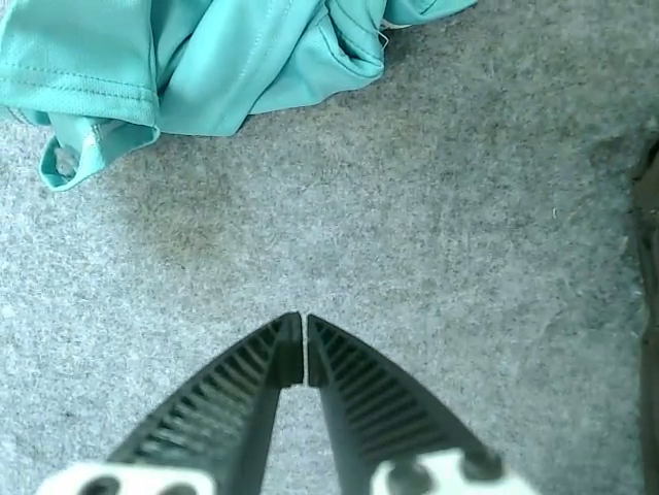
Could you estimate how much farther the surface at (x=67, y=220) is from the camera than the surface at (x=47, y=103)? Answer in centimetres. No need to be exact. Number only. 10
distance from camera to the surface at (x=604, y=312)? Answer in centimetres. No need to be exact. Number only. 24
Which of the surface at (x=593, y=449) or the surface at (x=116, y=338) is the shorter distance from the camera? surface at (x=593, y=449)
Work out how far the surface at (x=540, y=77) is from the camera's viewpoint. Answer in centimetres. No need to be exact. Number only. 23
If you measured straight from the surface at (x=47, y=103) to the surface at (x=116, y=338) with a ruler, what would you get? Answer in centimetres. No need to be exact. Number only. 16
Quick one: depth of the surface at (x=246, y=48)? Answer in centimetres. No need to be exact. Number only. 21
